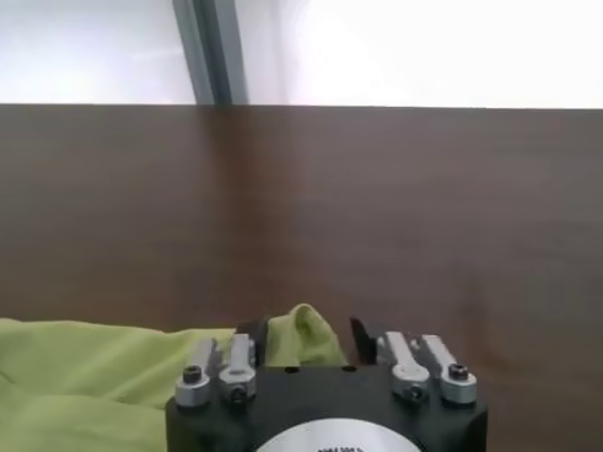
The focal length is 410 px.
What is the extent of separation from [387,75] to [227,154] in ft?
1.06

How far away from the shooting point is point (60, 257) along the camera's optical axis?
336 mm

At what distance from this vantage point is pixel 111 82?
0.70 metres

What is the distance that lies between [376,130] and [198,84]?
1.171 ft

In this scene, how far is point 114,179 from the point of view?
432mm

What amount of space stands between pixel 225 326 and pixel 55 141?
41.8cm

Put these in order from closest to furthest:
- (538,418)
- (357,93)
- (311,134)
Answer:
(538,418), (311,134), (357,93)

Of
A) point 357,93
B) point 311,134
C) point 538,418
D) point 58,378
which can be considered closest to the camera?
point 538,418

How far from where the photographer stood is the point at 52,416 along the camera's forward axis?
0.698ft

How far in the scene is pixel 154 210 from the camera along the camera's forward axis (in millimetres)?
378

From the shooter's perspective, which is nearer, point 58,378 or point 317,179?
point 58,378

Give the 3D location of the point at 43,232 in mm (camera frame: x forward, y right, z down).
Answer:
(366, -238, 6)

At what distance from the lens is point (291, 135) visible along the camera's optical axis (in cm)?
48.0

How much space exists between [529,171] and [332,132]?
0.695 ft

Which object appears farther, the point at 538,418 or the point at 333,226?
the point at 333,226

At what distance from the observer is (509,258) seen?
11.60 inches

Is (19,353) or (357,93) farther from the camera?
(357,93)

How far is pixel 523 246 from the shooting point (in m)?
0.30

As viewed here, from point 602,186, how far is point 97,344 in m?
0.42

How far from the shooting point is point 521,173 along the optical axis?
0.38 metres

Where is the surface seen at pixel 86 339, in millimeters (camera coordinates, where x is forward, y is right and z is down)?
(253, -138, 73)

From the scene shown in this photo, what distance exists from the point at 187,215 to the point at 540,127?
1.278ft

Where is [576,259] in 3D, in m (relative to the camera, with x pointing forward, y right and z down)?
(0.288, 0.195, 0.024)
